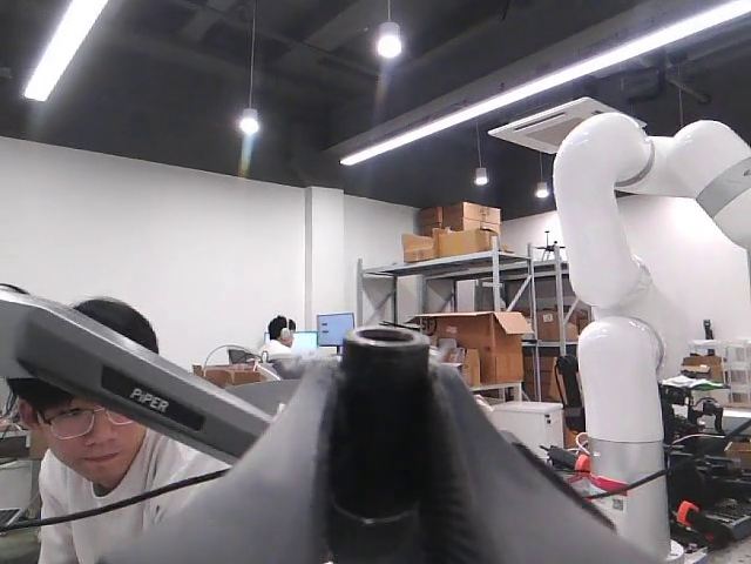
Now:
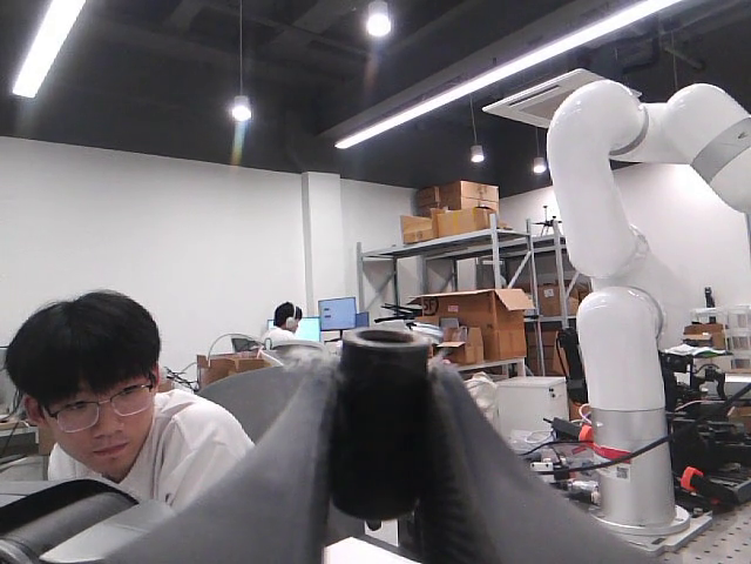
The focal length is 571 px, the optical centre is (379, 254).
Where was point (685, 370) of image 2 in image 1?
[683, 403]
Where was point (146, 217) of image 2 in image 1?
[149, 225]
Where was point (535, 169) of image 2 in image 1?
[538, 194]
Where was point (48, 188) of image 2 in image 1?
[54, 192]
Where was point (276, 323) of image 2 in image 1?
[272, 337]
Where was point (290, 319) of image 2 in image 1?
[285, 332]
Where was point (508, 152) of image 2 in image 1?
[512, 175]
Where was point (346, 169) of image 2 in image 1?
[350, 186]
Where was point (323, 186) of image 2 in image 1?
[326, 201]
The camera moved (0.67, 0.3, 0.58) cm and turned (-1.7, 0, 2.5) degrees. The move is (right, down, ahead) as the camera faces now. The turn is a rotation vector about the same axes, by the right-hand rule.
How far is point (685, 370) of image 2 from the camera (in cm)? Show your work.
Same point in image 1: (683, 403)
Lens distortion: small
Corrected for the turn = (683, 403) rotated by (1.7, 0, -2.5) degrees = (687, 372)
Shift in x = 687 − 685 = 2 px, too small to triangulate
Depth by eye ≈ 122.8 cm
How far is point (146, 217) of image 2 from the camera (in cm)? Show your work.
Same point in image 1: (149, 225)
Lens distortion: small
Corrected for the turn = (149, 225) rotated by (1.7, 0, -2.5) degrees = (147, 218)
Shift in x = 147 − 146 = 1 px, too small to triangulate
Depth by eye ≈ 383.4 cm
